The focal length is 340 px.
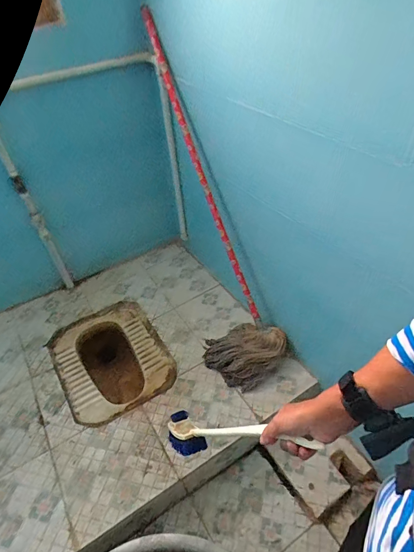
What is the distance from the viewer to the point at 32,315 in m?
1.48

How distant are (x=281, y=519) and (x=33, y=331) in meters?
1.14

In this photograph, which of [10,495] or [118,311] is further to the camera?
[118,311]

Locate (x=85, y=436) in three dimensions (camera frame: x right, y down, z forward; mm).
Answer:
(-386, 511, 1097)

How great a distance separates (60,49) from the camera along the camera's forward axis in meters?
1.34

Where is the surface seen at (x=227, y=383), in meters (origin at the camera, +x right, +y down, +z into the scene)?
(0.073, 0.376, 1.200)

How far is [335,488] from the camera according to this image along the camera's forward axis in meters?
1.08

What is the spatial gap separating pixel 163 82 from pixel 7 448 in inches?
50.59

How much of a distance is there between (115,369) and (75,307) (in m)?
0.37

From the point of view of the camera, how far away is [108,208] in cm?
164.8

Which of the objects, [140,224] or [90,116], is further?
[140,224]

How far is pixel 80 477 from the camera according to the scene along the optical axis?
1.01 m

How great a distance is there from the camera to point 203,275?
1.71m

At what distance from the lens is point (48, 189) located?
1685mm

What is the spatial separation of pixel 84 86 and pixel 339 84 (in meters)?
1.23

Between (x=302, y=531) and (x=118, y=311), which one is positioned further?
(x=118, y=311)

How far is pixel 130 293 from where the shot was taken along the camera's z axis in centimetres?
159.4

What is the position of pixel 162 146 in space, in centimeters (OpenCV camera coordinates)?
(-17.6, -51.2, 135.2)

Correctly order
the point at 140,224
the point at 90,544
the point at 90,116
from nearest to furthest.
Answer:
the point at 90,544 < the point at 90,116 < the point at 140,224

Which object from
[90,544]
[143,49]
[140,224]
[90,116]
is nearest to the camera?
[90,544]

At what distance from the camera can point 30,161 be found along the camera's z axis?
159.7 cm

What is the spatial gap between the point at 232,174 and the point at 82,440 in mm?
981

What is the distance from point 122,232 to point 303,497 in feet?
4.34
